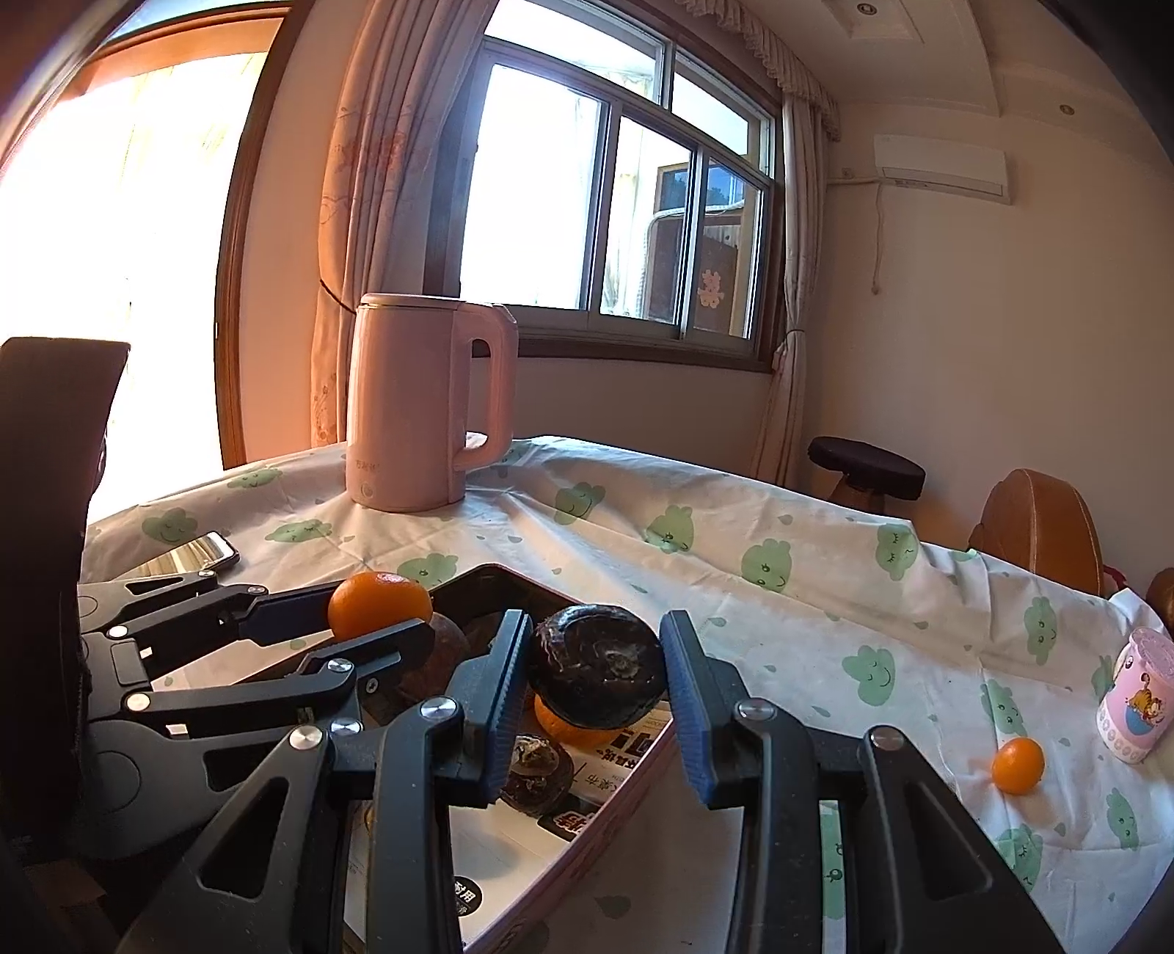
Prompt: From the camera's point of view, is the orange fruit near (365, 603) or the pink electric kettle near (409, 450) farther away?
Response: The pink electric kettle is further away.

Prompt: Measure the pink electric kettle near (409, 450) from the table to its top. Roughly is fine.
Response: It stands 8 inches high.

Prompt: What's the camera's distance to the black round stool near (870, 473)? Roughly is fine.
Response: Its depth is about 66 inches.

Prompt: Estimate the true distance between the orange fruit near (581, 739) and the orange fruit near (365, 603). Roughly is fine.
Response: roughly 5 inches

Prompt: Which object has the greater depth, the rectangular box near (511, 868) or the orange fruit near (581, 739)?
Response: I think the orange fruit.

